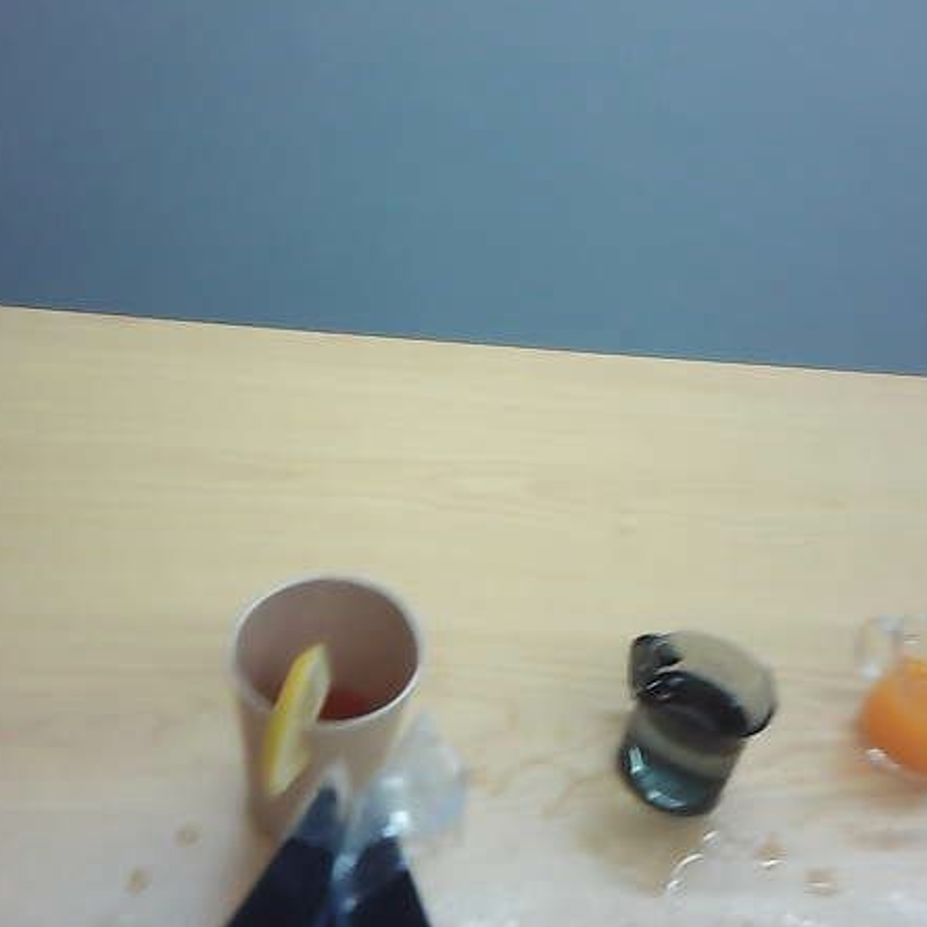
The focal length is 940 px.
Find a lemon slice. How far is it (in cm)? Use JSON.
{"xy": [305, 685], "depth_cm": 31.5}
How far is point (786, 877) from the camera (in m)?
0.411
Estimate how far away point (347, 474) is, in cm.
60.2
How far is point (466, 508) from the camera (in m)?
0.590
